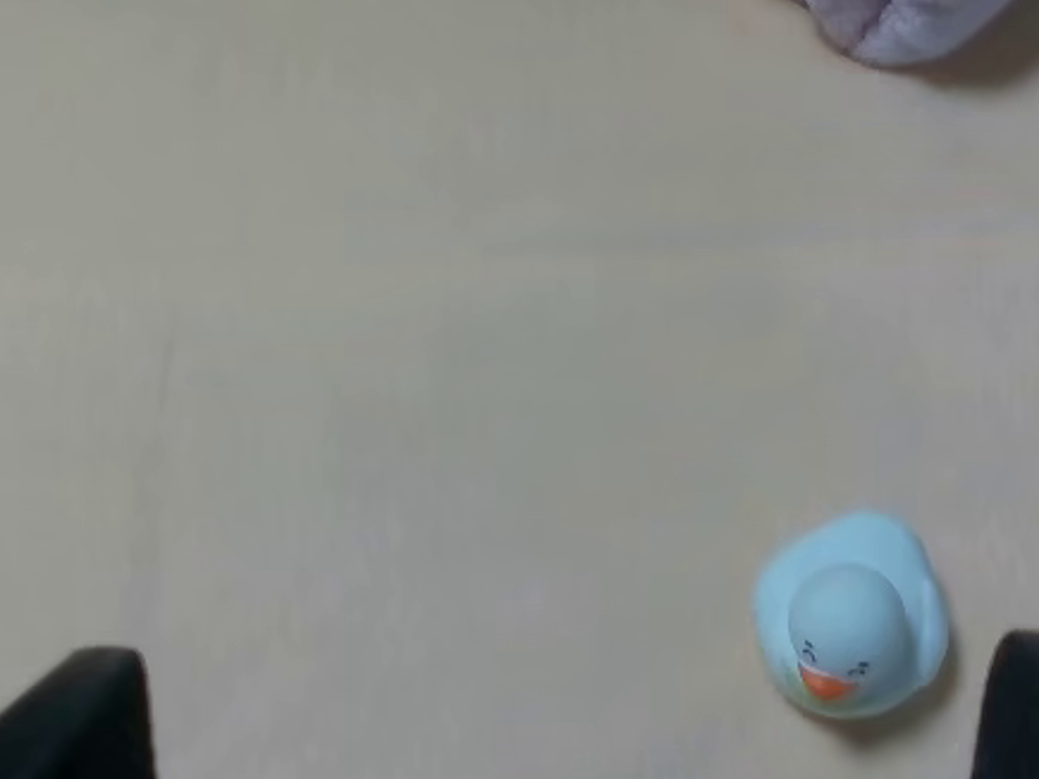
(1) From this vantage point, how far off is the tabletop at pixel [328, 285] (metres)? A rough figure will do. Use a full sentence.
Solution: The z-distance from the camera to the tabletop at pixel [328, 285] is 0.43 m.
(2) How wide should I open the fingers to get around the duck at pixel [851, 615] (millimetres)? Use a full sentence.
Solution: Edge to edge, the duck at pixel [851, 615] spans 47 mm.
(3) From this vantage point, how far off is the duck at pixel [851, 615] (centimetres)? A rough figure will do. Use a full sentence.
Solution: The duck at pixel [851, 615] lies at roughly 33 cm from the camera.
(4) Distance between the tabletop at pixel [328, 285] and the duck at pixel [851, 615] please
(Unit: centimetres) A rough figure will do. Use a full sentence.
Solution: The distance separating the tabletop at pixel [328, 285] and the duck at pixel [851, 615] is roughly 18 cm.
